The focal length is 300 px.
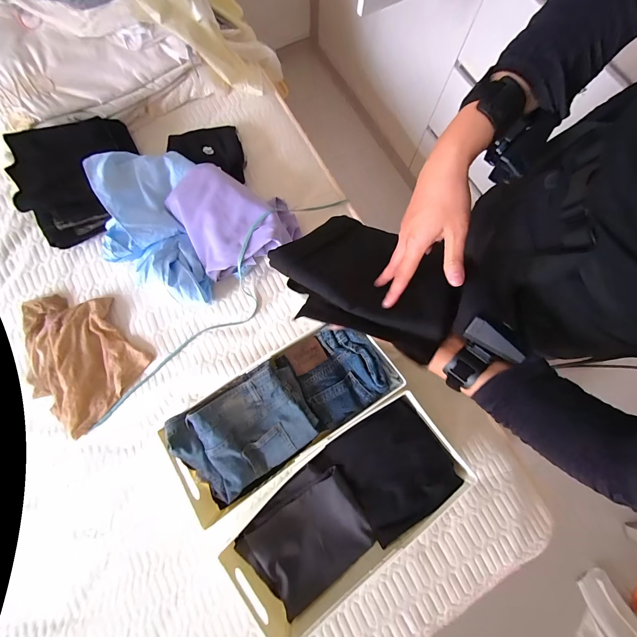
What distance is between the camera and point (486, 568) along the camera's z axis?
62.8 centimetres

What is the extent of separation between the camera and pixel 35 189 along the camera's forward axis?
2.186ft

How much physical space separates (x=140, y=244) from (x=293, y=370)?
18.38 inches

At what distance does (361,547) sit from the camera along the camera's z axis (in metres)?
0.585

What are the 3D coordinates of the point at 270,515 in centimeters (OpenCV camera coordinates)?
(-9.0, 37.2, 56.1)

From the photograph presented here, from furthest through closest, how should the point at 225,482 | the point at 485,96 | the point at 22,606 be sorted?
the point at 22,606 → the point at 225,482 → the point at 485,96

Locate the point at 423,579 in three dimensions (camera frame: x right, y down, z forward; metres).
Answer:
(0.217, 0.539, 0.614)

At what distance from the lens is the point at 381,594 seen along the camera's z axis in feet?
1.987

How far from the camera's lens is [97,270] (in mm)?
762

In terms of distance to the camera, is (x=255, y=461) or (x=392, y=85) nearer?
(x=255, y=461)

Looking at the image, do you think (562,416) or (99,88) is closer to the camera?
(562,416)

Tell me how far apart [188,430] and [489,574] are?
689 mm

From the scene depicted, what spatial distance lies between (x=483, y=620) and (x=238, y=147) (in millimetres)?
2003

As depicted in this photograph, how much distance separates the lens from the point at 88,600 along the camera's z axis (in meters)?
0.604

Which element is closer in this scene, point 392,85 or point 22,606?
point 22,606

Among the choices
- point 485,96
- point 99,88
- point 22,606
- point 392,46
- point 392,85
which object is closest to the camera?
point 485,96

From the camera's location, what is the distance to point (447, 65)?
1.145 meters

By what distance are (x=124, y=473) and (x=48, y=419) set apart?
216 mm

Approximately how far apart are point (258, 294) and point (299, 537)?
0.536 m

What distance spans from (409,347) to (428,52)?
128.7 centimetres

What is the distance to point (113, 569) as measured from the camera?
2.026 feet

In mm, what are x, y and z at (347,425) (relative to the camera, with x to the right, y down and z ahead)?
(53, 199, 557)

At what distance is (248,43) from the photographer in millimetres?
919
